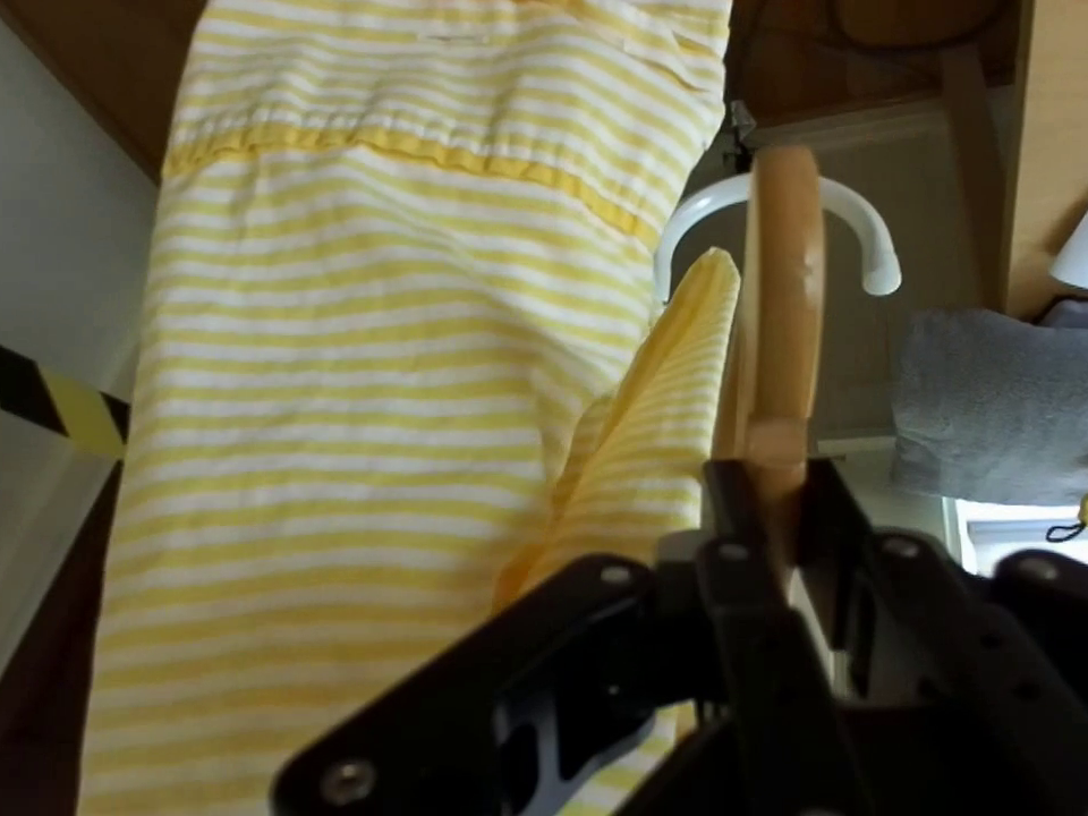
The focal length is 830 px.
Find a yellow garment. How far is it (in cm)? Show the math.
Pixel: (368, 431)
Endpoints: (137, 370), (574, 431)
Size in the image = √((574 − 137)² + (431 − 370)²) = 441 px
Physical size ≈ 10.3 cm
Distance from the camera = focal length × physical size ÷ size in the image = 830 × 10.3 ÷ 441 = 19.4 cm
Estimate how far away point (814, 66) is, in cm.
139.3
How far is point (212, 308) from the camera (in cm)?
20.0
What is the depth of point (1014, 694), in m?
0.09
